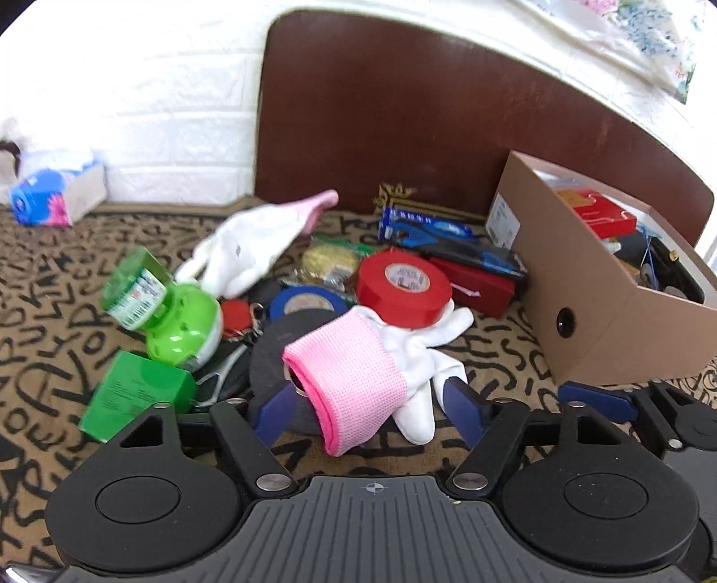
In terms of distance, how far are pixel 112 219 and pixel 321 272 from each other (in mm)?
299

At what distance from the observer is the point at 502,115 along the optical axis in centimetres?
34.7

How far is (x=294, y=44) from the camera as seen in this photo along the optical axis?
11.06 inches

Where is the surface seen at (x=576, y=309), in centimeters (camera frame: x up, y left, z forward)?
(-0.3, -16.9, 24.1)

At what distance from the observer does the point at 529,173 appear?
12.58 inches

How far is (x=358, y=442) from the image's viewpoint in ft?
0.60

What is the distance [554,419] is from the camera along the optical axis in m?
0.09

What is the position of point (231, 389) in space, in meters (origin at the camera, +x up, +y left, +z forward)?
(-0.052, 0.089, 0.193)

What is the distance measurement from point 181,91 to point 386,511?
1.512 ft

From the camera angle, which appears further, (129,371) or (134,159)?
(134,159)

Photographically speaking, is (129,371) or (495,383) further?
(495,383)

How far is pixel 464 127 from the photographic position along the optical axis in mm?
358

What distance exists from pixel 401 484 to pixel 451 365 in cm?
18.6

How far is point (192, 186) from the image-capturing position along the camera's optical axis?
0.39 meters

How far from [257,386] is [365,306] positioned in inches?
3.98

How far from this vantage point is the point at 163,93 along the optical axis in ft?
0.97

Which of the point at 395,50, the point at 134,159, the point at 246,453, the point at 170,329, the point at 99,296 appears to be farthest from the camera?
the point at 134,159

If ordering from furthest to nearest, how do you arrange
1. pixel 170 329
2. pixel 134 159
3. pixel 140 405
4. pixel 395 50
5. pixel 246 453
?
pixel 134 159
pixel 395 50
pixel 170 329
pixel 140 405
pixel 246 453

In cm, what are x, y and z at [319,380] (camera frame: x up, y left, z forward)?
(-4.2, 3.0, 18.3)

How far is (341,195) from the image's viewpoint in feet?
1.35

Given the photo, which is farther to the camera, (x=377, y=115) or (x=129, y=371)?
(x=377, y=115)

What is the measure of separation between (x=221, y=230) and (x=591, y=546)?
0.955 feet

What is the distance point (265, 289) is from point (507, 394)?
0.685 feet
